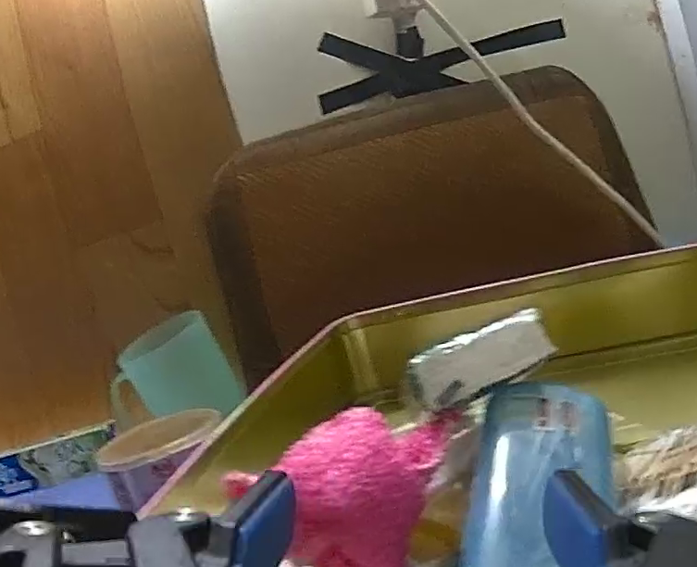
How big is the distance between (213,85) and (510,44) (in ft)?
0.888

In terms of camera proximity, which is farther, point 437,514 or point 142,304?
point 142,304

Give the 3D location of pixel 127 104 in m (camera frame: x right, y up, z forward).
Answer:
(-0.204, 0.164, 0.598)

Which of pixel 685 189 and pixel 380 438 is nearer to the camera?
pixel 380 438

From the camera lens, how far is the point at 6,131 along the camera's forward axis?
0.601 meters

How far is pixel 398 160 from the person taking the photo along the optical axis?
57.9cm

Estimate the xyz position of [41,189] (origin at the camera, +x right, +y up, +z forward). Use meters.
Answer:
(-0.294, 0.092, 0.612)

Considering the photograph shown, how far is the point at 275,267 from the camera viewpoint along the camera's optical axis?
23.37 inches

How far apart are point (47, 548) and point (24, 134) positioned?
61.2 cm

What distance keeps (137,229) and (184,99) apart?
0.413ft

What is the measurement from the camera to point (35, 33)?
1.914 ft

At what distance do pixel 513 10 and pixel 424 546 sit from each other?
0.506 m

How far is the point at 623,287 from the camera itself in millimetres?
409

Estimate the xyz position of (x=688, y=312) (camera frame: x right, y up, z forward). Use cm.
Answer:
(21.3, -1.7, 39.9)

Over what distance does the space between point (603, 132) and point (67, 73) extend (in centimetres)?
49.4

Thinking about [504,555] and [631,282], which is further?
[631,282]

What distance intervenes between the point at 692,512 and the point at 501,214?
1.298 ft

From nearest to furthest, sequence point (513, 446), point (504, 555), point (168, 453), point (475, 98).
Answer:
1. point (504, 555)
2. point (513, 446)
3. point (168, 453)
4. point (475, 98)

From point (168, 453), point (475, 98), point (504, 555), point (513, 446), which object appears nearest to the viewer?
point (504, 555)

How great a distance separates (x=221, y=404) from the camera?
547 millimetres

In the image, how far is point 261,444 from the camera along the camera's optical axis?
358 millimetres

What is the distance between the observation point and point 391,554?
230mm

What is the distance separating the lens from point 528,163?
0.569 m
